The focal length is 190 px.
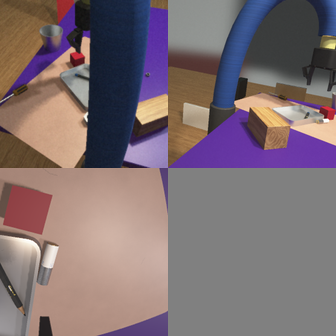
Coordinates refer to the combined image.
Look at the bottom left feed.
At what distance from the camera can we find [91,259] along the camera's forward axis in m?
0.23

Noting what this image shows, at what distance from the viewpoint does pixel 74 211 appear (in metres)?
0.21

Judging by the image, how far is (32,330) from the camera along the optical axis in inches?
9.55

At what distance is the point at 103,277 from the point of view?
238 mm

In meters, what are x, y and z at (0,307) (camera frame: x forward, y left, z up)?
(0.222, 0.109, -0.076)

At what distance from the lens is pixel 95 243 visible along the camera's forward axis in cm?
22.5

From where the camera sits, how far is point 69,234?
21.6cm

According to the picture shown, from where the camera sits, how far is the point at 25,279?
218 mm

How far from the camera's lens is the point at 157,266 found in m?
0.25
